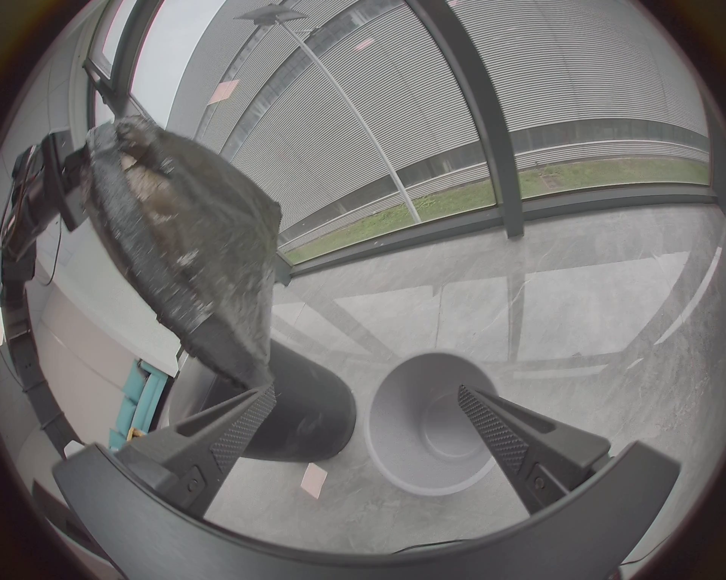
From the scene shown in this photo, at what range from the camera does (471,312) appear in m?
0.559

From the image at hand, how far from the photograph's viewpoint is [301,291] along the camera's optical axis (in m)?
1.273

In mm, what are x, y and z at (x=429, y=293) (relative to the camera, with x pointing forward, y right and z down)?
(698, 247, 10)

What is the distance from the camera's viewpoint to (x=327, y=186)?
0.825 m

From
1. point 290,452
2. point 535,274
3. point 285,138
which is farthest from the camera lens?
point 285,138

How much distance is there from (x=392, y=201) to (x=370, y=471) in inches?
38.59

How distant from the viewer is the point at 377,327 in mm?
737

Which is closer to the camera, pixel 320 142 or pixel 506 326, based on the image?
pixel 506 326

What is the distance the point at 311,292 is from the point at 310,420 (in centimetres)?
86.7

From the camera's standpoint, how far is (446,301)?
2.083ft

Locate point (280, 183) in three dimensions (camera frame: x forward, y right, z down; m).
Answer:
(0.859, -0.410, -0.539)

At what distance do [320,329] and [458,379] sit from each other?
2.319 feet

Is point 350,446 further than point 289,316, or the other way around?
point 289,316

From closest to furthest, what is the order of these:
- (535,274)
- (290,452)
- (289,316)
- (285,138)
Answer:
(290,452) → (535,274) → (285,138) → (289,316)

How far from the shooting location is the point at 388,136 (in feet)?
1.924

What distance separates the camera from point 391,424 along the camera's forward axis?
35.3 cm

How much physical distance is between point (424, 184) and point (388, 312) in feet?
1.755

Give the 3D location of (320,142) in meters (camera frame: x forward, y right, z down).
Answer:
(0.658, -0.166, -0.595)

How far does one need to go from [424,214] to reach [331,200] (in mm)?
438

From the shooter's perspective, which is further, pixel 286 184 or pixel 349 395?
pixel 286 184

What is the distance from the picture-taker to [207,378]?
0.279 m

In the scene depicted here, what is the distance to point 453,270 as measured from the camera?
0.698 meters

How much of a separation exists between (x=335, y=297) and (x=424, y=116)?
872 mm
